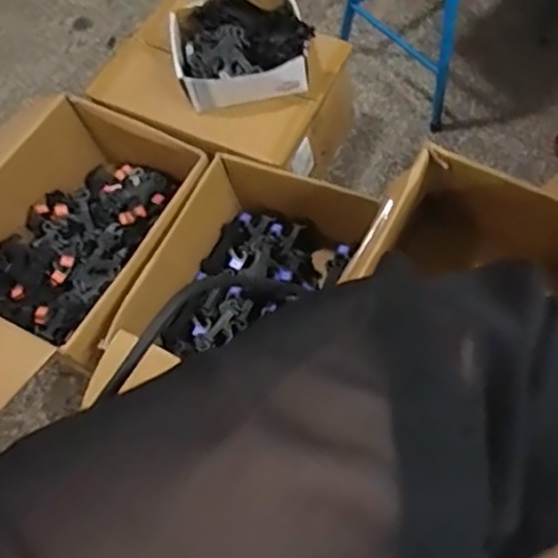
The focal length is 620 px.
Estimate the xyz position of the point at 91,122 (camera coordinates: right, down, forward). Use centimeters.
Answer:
(-35.0, -29.7, 124.2)

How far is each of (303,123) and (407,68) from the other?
431 mm

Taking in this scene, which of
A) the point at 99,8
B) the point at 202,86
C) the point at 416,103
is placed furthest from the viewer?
the point at 99,8

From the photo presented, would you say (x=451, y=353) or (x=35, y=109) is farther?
(x=35, y=109)

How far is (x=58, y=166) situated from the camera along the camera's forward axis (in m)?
1.253

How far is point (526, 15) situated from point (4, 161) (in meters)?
1.144

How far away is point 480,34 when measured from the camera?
145.6 cm

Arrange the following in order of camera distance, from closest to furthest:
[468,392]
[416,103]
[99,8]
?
[468,392] → [416,103] → [99,8]

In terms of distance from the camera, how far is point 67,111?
1208 millimetres

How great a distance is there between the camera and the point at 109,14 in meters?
1.538

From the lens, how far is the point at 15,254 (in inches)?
48.85

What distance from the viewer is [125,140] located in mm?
1275

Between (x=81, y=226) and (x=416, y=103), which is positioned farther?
(x=416, y=103)

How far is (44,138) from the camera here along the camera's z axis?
120.3 cm

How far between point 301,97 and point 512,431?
1058 mm

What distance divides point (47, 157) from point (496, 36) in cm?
102.4

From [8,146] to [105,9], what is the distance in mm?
520

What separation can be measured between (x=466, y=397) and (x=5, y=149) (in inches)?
47.44

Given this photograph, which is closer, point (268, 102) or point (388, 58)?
point (268, 102)

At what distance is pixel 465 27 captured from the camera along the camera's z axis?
1482 millimetres

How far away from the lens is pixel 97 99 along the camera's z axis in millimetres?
1217

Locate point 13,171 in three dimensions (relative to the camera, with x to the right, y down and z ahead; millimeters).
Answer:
(-468, -193, 1191)

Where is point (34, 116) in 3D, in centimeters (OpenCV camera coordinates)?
(-44.4, -30.0, 122.1)
